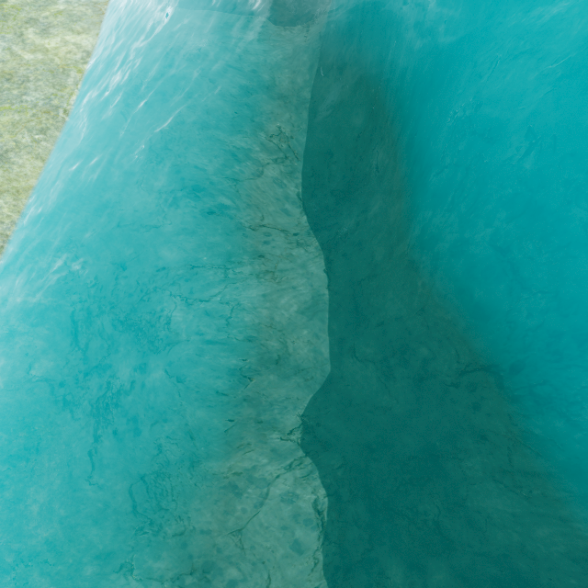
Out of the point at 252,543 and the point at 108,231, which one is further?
the point at 108,231

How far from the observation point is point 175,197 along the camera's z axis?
31.8 feet

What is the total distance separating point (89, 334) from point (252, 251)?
5.50m

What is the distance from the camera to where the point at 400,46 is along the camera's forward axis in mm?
7820

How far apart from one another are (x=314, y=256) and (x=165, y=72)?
880cm

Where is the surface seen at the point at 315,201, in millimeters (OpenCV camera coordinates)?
(884, -3779, 12031)

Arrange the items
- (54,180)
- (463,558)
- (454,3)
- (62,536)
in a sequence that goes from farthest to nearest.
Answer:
(54,180), (463,558), (62,536), (454,3)

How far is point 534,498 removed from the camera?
18.3 ft

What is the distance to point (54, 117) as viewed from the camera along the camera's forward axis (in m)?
9.94

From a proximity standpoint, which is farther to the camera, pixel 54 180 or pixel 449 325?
pixel 54 180

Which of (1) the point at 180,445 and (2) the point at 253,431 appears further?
(2) the point at 253,431

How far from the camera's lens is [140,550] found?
25.1ft

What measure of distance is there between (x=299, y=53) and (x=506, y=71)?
34.5ft

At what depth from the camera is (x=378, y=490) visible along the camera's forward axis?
9438mm

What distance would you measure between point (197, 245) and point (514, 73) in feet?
27.0

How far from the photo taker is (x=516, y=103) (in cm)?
447

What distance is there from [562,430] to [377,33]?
11090 mm

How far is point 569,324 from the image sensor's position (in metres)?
4.02

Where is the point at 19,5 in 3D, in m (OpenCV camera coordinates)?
(-10.76, -11.30, 11.53)

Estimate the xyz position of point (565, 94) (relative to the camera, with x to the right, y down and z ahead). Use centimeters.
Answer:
(366, -269, 396)

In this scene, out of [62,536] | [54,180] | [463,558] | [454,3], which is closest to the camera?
[454,3]

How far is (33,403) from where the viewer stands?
324 inches

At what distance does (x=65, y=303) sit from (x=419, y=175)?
417 inches
